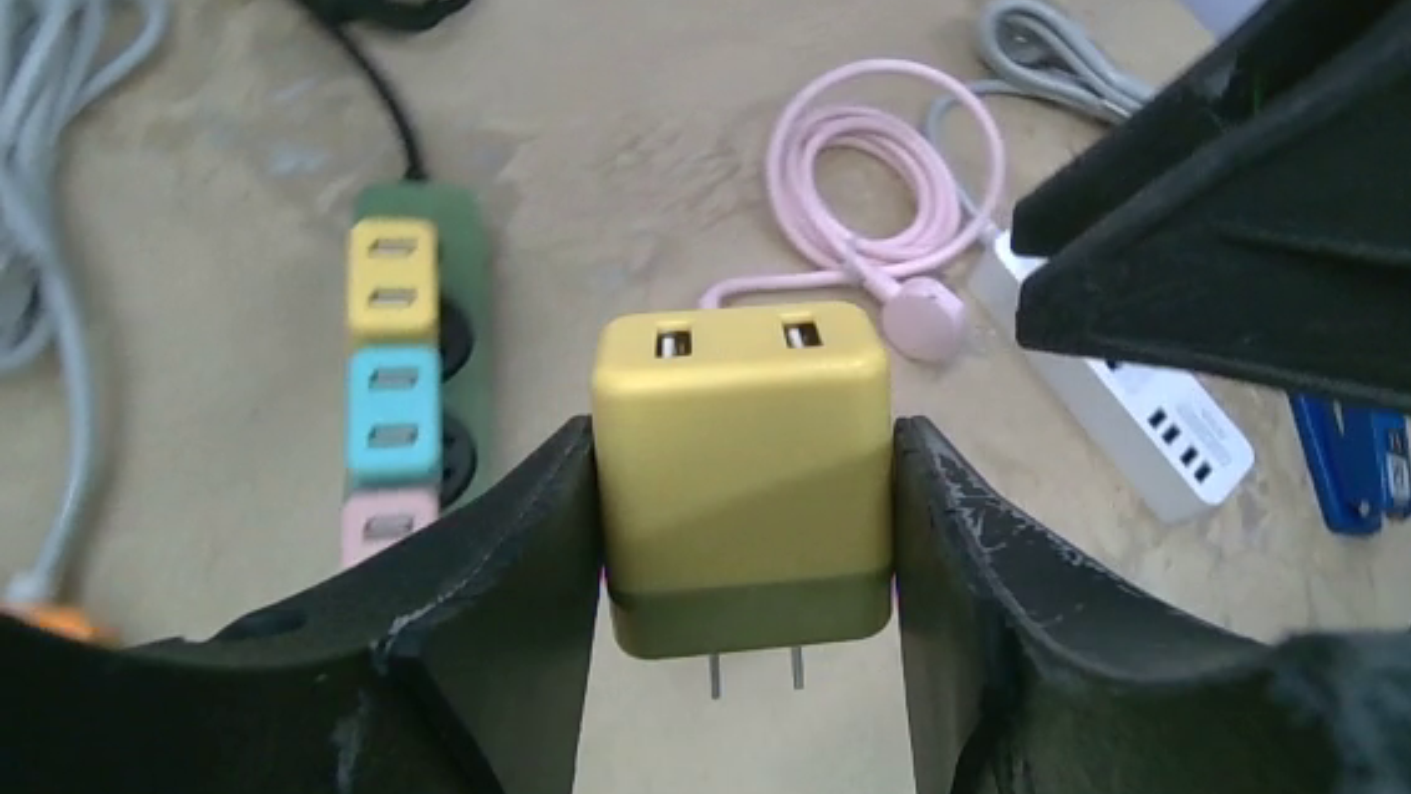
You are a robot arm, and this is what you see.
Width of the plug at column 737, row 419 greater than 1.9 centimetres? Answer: yes
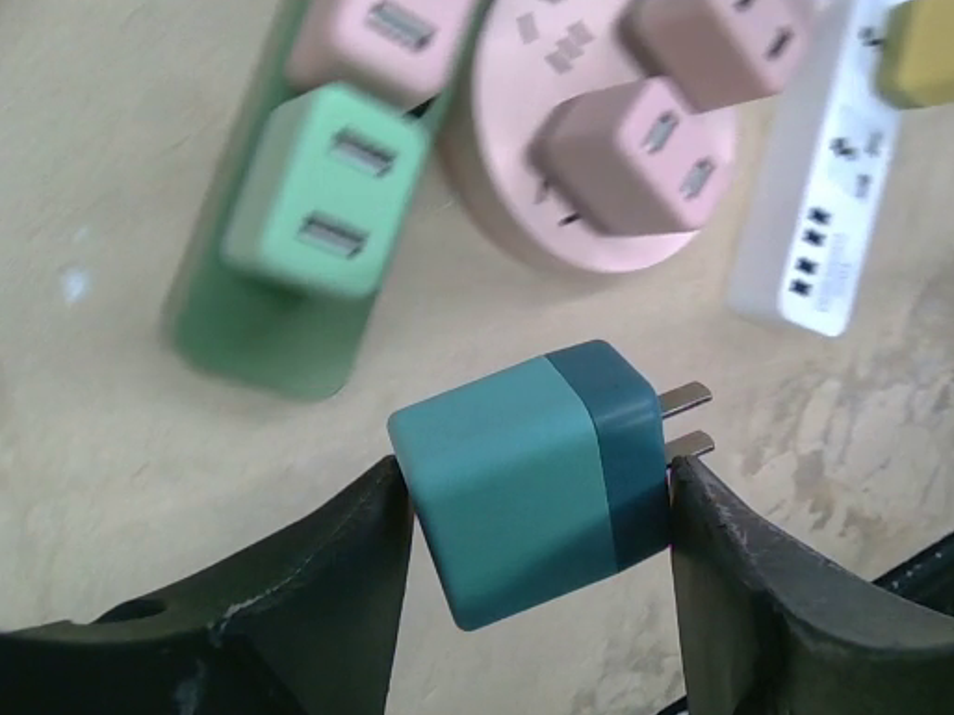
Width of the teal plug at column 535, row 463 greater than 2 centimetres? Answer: yes
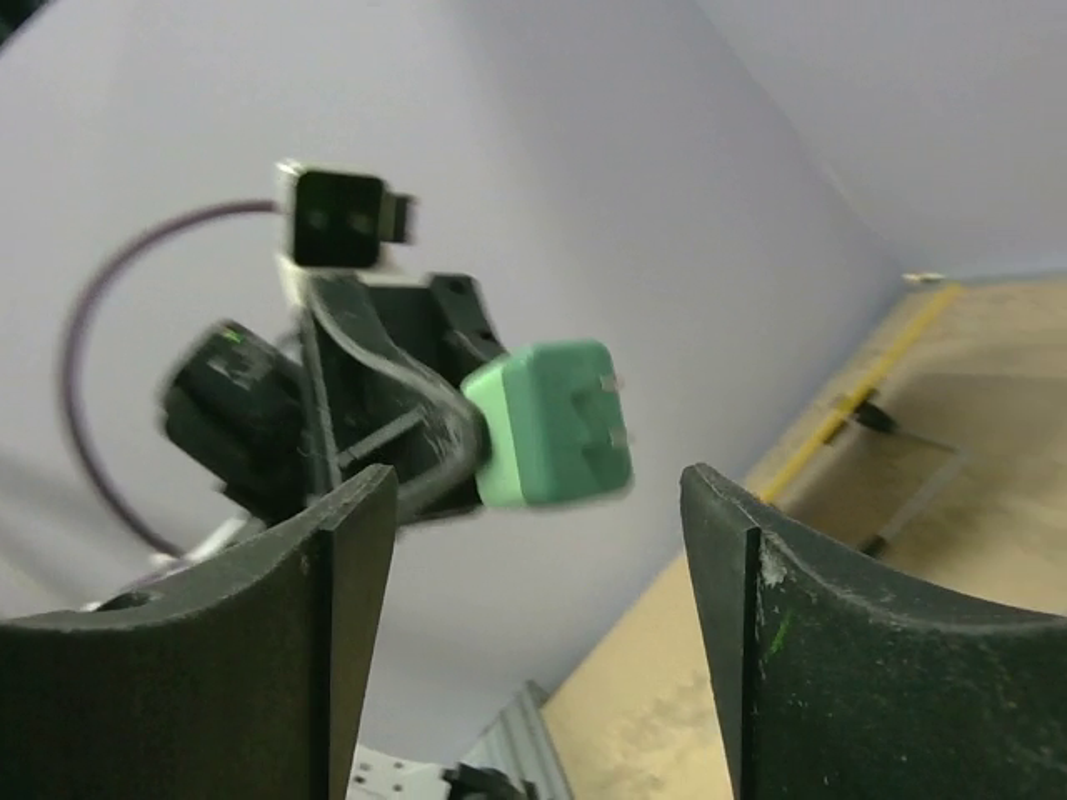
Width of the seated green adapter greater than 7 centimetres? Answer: no
